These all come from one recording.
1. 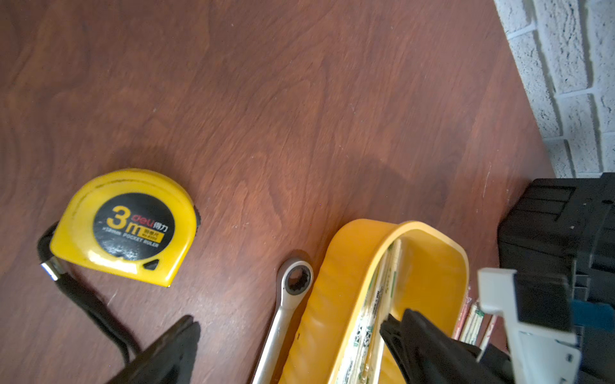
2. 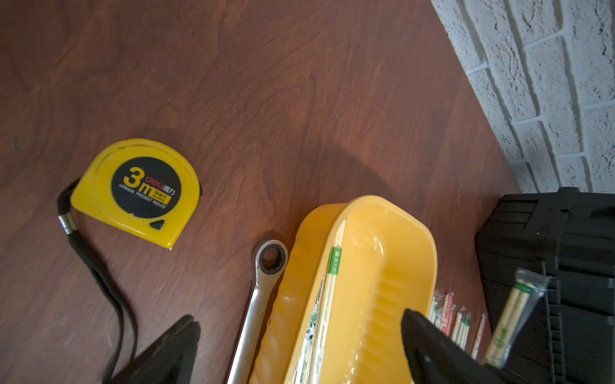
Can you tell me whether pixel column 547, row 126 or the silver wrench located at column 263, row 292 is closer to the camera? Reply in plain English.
The silver wrench located at column 263, row 292 is in front.
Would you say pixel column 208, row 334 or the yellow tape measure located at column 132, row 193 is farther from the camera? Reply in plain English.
Pixel column 208, row 334, I'd say.
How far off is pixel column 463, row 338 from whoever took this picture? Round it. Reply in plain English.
It's about 16 inches away.
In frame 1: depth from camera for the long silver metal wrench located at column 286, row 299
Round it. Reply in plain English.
Somewhere near 7 inches.
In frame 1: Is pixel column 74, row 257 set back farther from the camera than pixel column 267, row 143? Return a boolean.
false
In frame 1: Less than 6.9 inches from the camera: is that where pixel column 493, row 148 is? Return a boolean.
false
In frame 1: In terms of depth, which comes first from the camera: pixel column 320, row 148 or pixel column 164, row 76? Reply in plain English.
Should be pixel column 164, row 76.
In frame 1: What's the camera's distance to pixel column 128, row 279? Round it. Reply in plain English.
It's 5 inches away.
